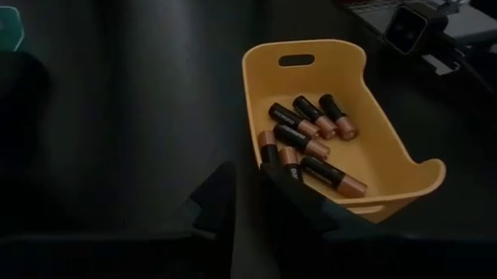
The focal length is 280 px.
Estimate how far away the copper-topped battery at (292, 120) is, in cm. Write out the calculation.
True size ≈ 4.9 cm
Opposite edges: (270, 108), (317, 135)
Apparent size = √((317 − 270)² + (135 − 108)²) = 54 px
Depth = focal length × true size ÷ apparent size = 280 × 4.9 ÷ 54 = 25.4 cm
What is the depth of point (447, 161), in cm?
23.3
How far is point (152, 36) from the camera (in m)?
0.390
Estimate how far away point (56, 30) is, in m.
0.413
